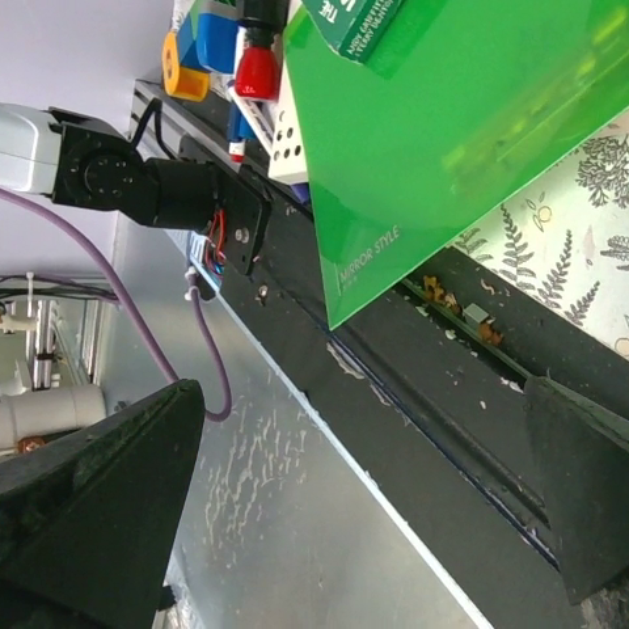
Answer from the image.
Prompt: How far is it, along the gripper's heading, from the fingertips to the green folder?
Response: around 17.5 cm

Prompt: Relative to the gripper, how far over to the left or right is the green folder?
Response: right by 5.9 cm

